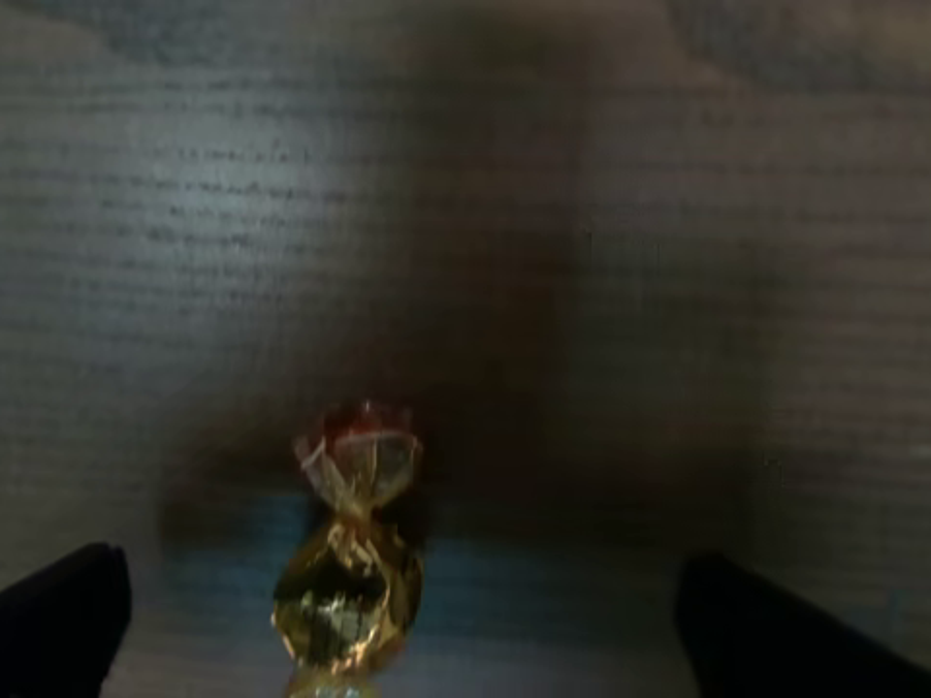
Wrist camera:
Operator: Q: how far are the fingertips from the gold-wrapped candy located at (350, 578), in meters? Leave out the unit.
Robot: 0.01
